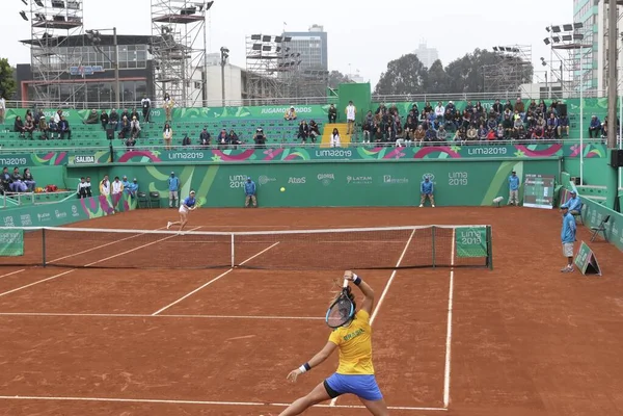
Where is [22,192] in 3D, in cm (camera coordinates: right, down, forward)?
(-1404, -73, 3569)

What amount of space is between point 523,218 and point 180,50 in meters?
39.5

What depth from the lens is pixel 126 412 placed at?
970 centimetres

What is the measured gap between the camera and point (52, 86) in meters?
68.2

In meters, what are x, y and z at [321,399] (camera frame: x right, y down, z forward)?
(0.10, 2.01, 7.72)

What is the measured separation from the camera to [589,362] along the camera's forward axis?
11297mm

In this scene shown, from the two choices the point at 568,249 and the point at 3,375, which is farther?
the point at 568,249

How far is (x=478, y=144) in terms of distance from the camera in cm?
4009

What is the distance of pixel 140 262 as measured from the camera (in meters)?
22.5

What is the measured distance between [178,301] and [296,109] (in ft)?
106

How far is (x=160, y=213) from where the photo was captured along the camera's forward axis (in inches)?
1516

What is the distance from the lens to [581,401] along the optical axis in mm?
9602

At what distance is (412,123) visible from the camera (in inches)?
1695

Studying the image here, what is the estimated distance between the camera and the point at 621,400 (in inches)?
378

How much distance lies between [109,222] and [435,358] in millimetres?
25618

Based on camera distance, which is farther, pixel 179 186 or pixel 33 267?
pixel 179 186

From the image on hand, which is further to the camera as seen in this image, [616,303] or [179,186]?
[179,186]

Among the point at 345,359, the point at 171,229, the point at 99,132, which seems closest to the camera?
the point at 345,359

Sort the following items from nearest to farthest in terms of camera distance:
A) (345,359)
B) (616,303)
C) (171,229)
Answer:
(345,359) → (616,303) → (171,229)

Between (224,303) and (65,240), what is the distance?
13.8 meters

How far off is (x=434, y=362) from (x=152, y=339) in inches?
204

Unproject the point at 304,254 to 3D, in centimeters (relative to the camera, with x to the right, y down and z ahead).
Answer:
(-22, 147, 2344)

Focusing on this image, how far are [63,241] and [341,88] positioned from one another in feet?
79.5
